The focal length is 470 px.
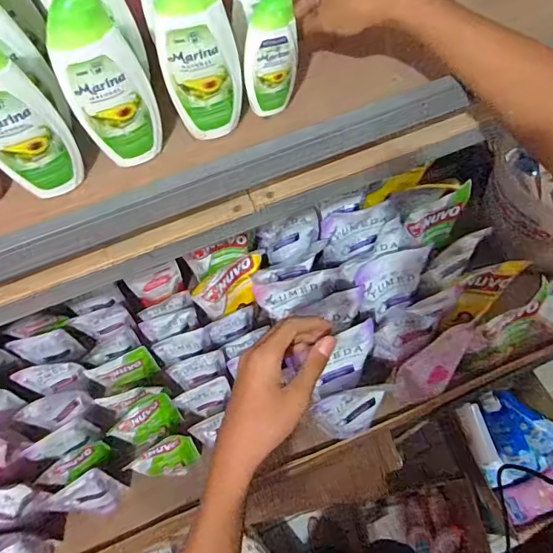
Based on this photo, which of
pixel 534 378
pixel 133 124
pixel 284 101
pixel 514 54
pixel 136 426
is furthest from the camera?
pixel 534 378

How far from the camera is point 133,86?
0.40 m

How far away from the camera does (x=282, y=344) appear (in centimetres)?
40.6

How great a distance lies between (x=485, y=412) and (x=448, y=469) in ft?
0.64

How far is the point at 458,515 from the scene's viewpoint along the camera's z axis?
129.1 centimetres

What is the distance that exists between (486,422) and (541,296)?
719 millimetres

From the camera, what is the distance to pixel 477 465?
126.0 centimetres

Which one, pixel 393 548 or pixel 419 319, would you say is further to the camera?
pixel 393 548

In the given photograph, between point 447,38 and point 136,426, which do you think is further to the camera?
point 136,426

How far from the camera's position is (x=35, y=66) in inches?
16.33

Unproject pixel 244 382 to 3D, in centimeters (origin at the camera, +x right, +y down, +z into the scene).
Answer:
(-2.7, 9.1, 40.0)

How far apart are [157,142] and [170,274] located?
13.67 inches

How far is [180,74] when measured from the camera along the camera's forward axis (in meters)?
0.41

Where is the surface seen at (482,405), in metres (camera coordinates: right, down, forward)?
(0.565, 0.353, 1.284)

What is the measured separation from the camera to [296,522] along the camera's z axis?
136.9 cm

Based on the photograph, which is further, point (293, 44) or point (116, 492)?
point (116, 492)

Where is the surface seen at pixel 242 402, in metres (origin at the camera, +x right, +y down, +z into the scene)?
(-0.029, 0.107, 0.397)

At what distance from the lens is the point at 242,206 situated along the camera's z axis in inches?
17.64

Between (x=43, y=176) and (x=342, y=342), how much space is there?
0.43 m

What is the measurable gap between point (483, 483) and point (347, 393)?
2.847 feet

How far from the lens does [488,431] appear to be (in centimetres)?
127.4

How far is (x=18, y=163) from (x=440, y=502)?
1.35 metres

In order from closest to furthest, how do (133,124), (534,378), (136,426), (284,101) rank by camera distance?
(133,124), (284,101), (136,426), (534,378)
